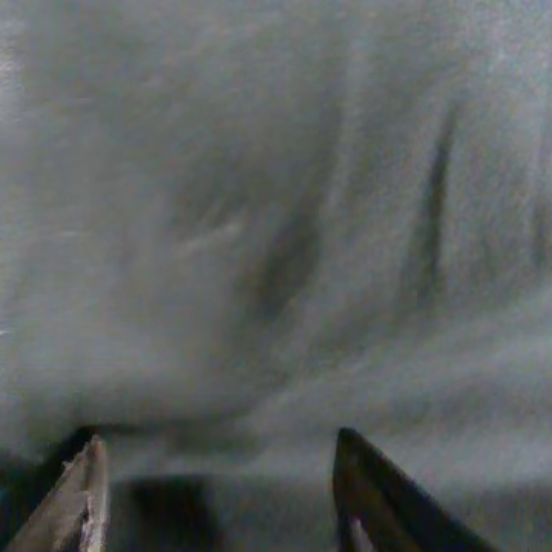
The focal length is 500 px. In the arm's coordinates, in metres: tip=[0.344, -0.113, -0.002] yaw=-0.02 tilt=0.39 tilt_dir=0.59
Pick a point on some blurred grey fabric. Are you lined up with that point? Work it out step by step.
Blurred grey fabric: at (236, 230)
Where the gripper would land: (203, 428)
Error right in the picture ≈ 0.007 m
Error up in the picture ≈ 0.042 m
Picture right, in the arm's axes = (cos(yaw), sin(yaw)) = (cos(-0.02), sin(-0.02)) = (1.000, -0.020)
Picture up, in the arm's axes = (-sin(yaw), cos(yaw)) = (0.020, 1.000)
Move = error right × picture right + error up × picture up = 0.007 × (1.000, -0.020) + 0.042 × (0.020, 1.000) = (0.008, 0.042) m
Target = tip + move = (0.344, -0.113) + (0.008, 0.042) = (0.352, -0.071) m
Distance to move = √(0.008² + 0.042²) = 0.043 m
Lined up (within 0.02 m)? 0.043 ≥ 0.02, so no
